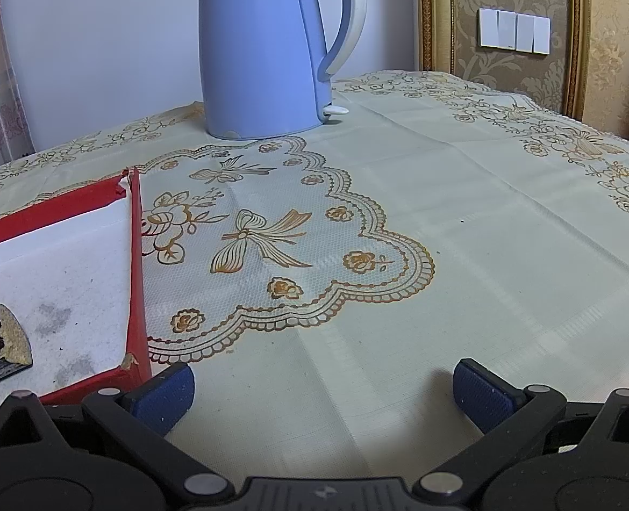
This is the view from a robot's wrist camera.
Operator: What depth would a depth sensor at the camera report for the patterned tablecloth @ x=436, y=235?
Robot: around 23.7 centimeters
Operator: the depth at the blue kettle @ x=269, y=36?
Robot: around 36.3 centimeters
Operator: Tell me the distance between the camera and the point at x=426, y=232.
Robot: around 24.0 centimeters
Operator: What depth does the camera see the point at x=410, y=423 at?
Robot: around 13.5 centimeters
Operator: The point at x=227, y=43 farther than the point at x=145, y=351 by?
Robot: around 21.8 centimeters
Operator: Quick one: depth of the point at x=587, y=201?
Robot: around 26.5 centimeters
Operator: What distance separates the point at x=247, y=327 from the camera?
Robot: around 18.4 centimeters
